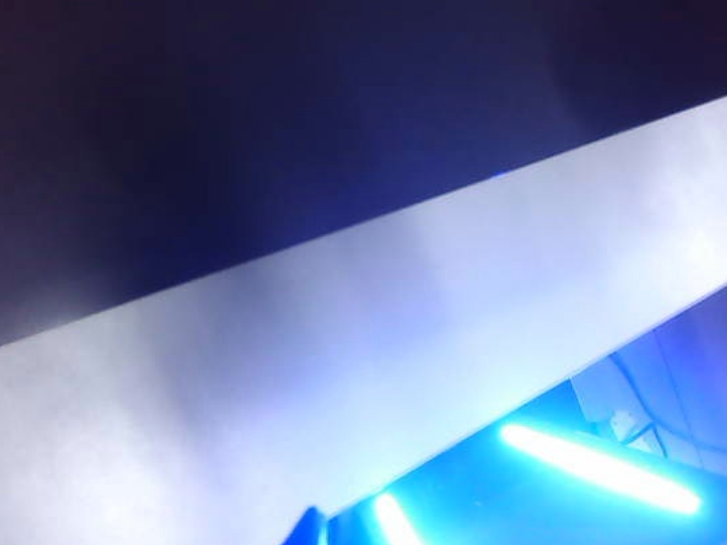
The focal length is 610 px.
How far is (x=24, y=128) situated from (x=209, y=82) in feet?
0.124

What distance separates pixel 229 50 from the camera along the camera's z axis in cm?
13.5

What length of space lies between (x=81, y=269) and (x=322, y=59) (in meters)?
0.070

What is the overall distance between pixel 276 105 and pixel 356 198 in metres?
0.027

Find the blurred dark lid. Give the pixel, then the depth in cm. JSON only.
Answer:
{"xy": [288, 81], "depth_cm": 13.8}

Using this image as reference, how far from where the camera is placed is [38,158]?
0.129 metres

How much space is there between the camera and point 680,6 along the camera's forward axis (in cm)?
16.0

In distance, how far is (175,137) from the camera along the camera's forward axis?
134mm

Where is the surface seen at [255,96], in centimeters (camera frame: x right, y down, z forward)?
(-2.4, -3.9, 13.7)

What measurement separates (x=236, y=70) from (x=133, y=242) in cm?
4.4

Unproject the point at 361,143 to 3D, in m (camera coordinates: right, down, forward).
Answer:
(0.000, -0.030, 0.143)

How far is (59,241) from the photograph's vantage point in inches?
5.16

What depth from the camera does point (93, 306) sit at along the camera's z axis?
13.4 centimetres

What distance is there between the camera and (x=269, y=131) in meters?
0.138

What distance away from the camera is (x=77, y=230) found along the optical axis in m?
0.132
